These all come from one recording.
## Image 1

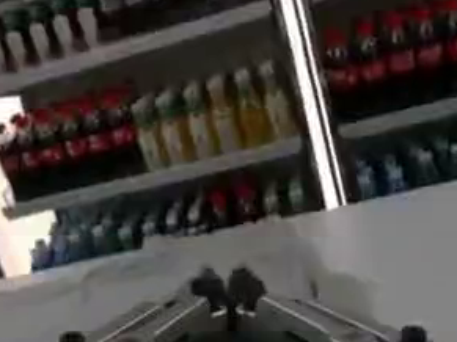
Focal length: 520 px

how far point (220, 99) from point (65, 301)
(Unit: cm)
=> Roughly 89cm in a straight line.
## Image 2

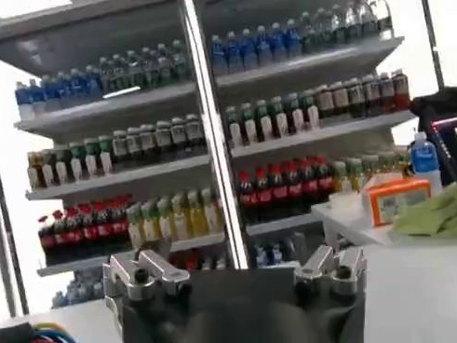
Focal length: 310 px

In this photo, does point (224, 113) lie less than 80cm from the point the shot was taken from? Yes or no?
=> no
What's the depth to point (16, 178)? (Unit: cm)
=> About 208cm.
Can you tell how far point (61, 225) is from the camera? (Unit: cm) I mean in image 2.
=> 143cm.
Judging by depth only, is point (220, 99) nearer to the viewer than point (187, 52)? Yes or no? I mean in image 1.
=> yes
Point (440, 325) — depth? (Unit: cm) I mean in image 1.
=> The camera is 37cm from point (440, 325).
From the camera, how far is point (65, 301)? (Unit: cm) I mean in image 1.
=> 58cm.
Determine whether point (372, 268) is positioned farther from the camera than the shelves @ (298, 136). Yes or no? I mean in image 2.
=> no
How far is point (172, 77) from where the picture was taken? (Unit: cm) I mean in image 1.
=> Approximately 171cm.
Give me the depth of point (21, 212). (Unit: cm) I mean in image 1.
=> 152cm or so.
